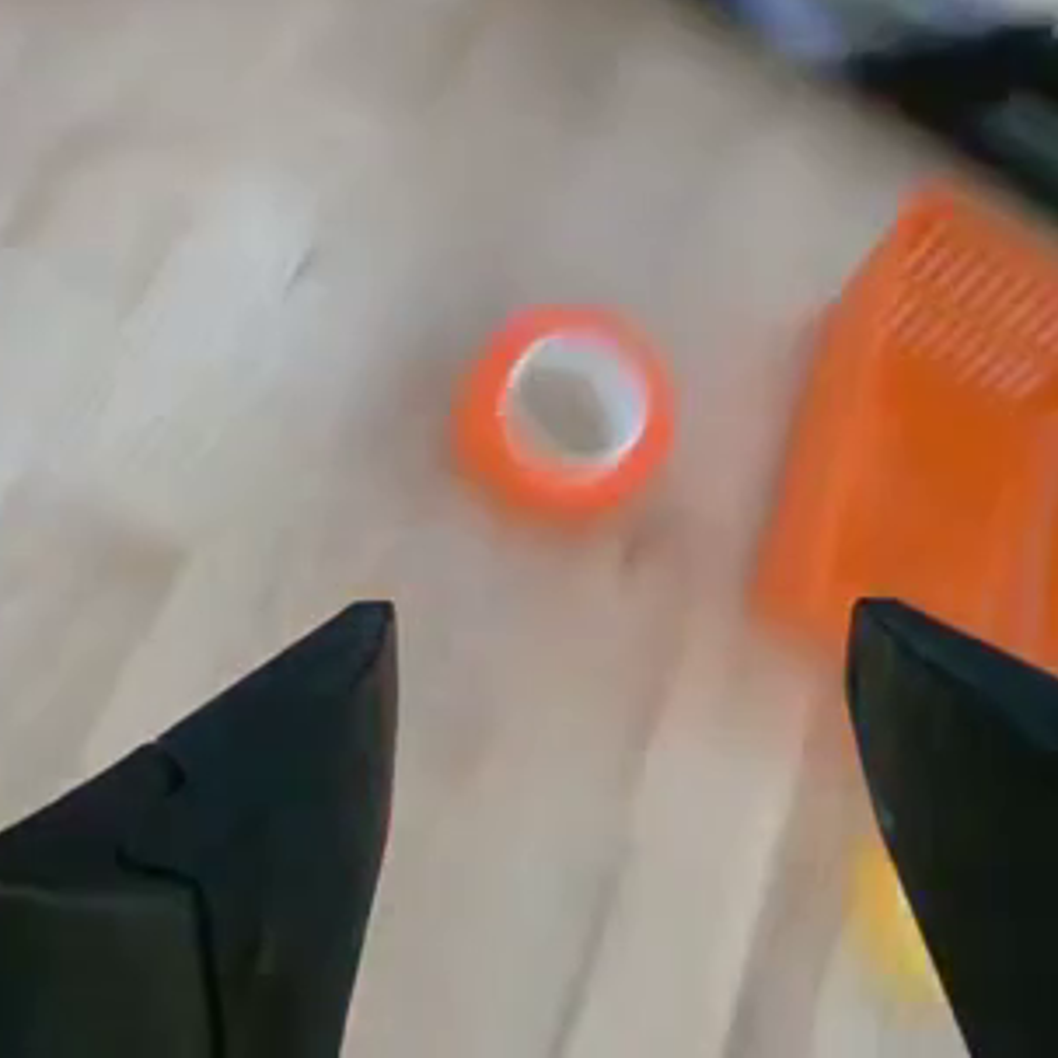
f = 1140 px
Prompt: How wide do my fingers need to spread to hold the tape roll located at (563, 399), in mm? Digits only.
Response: 64

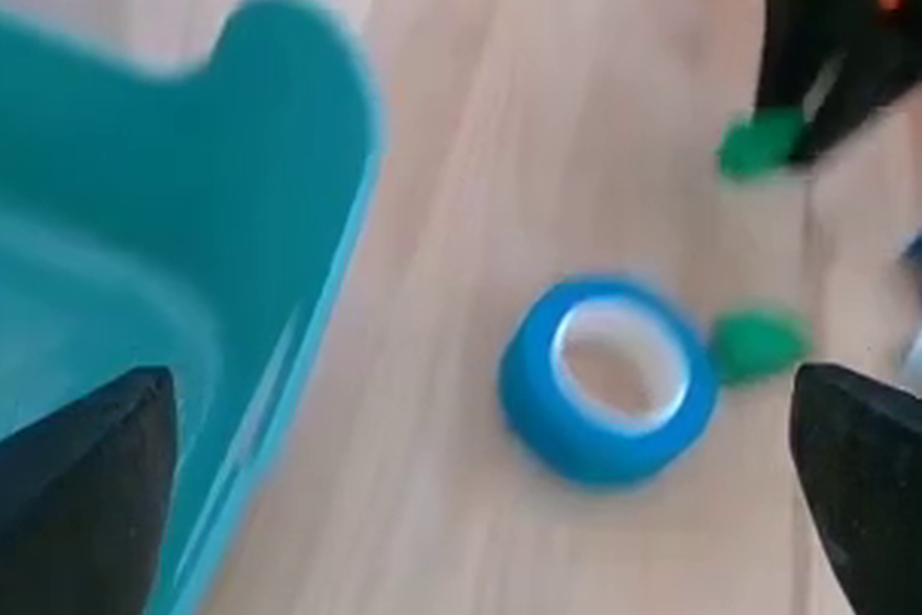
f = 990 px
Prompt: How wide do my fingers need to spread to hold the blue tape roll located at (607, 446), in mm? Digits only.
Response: 58

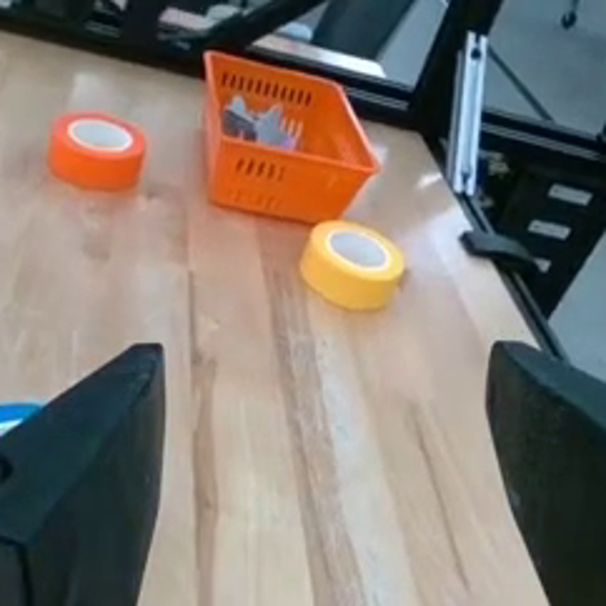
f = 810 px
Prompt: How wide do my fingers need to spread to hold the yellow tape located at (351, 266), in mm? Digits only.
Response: 58

